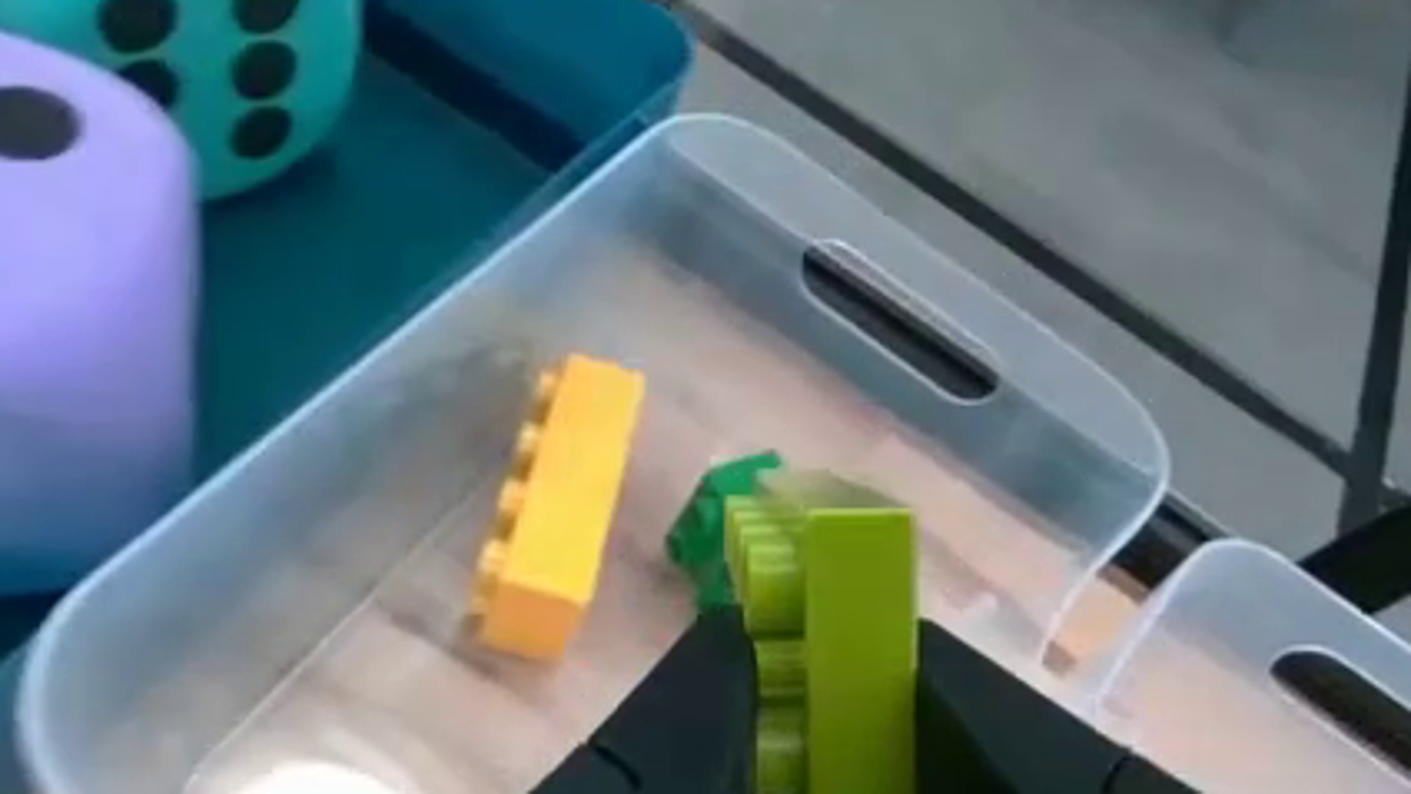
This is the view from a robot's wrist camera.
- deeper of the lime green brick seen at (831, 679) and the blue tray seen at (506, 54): The blue tray.
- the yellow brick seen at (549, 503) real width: 2.5 cm.
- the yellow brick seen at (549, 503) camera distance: 23.5 cm.
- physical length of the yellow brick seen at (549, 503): 7.2 cm.
